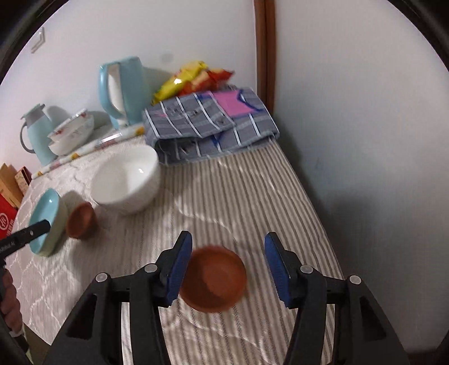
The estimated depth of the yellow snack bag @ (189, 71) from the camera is 376 millimeters.
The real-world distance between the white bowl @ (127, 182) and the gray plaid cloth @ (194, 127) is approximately 166 millimeters.
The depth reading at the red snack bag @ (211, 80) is 352 millimeters.
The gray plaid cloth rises 69 millimeters from the table.
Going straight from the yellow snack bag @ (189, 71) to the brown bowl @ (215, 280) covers 474 millimeters.
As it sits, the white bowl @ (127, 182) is 61 millimeters tall.
